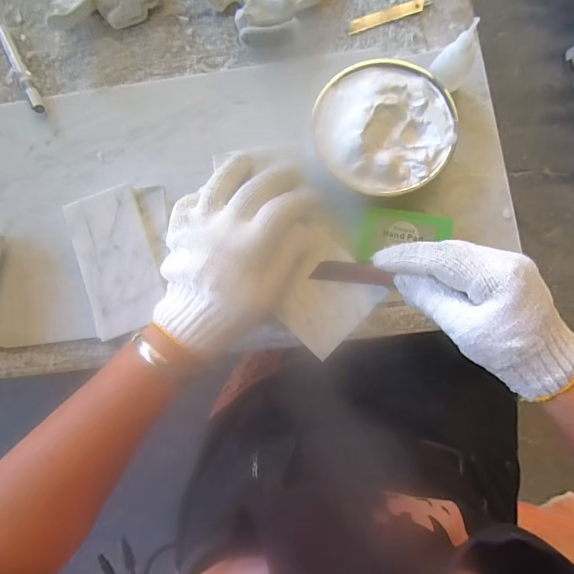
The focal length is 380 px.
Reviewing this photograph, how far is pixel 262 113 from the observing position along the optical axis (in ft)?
1.479

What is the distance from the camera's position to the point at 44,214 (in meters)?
0.458

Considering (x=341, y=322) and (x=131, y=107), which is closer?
(x=341, y=322)

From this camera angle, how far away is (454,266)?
267mm

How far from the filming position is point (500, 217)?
1.432 ft

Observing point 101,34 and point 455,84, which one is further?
point 101,34

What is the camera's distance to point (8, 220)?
45.6 centimetres

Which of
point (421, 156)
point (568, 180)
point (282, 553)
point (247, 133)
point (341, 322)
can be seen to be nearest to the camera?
point (282, 553)

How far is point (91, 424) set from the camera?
10.29 inches

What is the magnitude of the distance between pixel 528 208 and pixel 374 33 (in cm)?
107.6

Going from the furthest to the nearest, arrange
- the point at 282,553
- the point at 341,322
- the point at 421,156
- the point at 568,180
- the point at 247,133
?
1. the point at 568,180
2. the point at 247,133
3. the point at 421,156
4. the point at 341,322
5. the point at 282,553

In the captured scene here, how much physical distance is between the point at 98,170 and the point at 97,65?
0.145 meters

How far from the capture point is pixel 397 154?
403 millimetres

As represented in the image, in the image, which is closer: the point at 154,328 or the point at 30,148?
the point at 154,328

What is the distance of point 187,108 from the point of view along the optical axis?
46.0 cm

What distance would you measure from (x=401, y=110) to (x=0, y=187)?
0.479 metres

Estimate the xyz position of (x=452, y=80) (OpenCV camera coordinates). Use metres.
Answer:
(0.178, -0.223, 0.416)

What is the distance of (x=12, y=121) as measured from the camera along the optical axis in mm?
465

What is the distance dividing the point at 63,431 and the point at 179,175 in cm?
30.0

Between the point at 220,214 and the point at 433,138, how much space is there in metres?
0.254

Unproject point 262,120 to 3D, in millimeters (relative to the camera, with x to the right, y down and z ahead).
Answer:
(-29, -196, 449)

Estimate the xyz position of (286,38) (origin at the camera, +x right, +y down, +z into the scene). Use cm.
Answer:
(-0.1, -29.2, 44.7)

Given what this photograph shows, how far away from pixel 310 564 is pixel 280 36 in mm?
504
